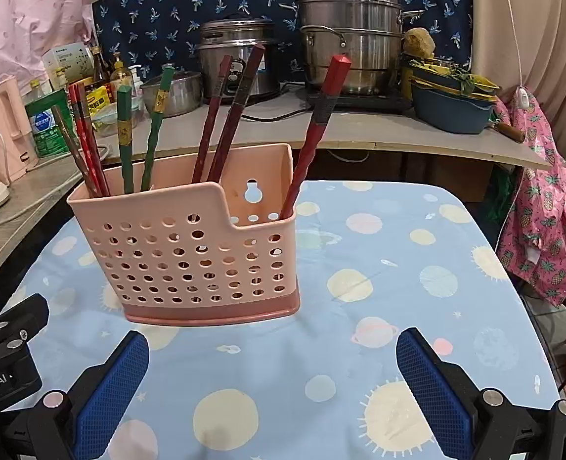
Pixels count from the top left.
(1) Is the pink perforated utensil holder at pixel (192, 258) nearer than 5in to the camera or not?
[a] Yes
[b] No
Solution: [b]
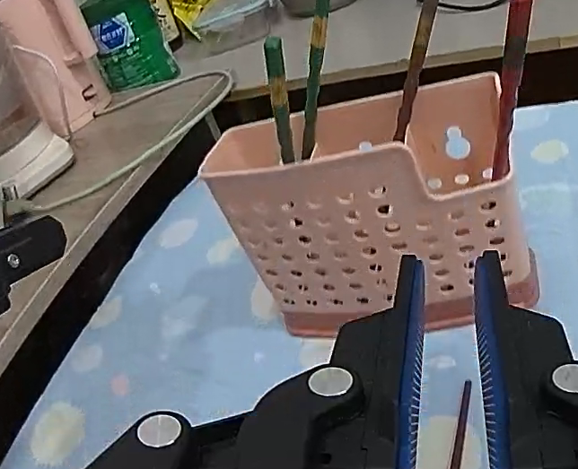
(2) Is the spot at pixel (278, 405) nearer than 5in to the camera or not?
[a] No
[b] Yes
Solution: [b]
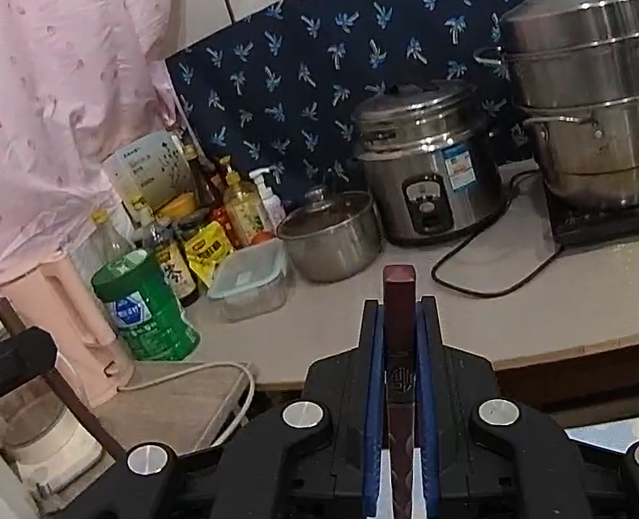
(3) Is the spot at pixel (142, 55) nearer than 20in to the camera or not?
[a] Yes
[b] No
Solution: [b]
